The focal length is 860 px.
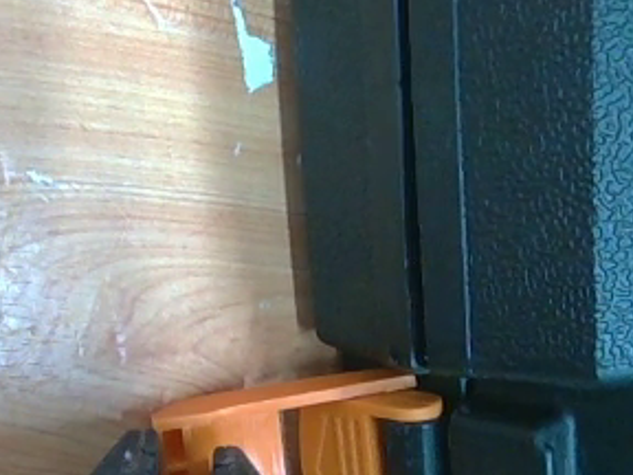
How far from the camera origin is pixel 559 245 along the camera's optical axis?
122mm

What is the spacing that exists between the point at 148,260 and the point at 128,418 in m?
0.03

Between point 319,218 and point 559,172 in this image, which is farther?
point 319,218

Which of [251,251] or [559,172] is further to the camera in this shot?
[251,251]

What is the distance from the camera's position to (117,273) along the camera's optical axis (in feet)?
0.46

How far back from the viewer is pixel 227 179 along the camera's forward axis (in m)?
0.15

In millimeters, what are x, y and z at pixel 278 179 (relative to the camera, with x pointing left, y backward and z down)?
(7, -163, -11)

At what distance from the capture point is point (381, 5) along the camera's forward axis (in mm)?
139

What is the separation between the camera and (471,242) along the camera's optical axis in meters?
0.13

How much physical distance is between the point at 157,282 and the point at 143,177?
1.8cm

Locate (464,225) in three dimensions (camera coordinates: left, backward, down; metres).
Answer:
(-0.021, -0.131, -0.001)

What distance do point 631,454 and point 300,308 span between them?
0.07m

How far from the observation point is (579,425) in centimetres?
13.2

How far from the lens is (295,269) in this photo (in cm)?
16.6

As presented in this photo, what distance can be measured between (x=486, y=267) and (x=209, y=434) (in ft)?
0.17

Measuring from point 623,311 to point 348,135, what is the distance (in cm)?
5.2

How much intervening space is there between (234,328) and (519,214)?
57mm

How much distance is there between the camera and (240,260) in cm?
15.8

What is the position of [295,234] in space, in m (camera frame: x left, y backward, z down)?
(0.004, -0.166, 0.000)

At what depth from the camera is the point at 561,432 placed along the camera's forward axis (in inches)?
5.19
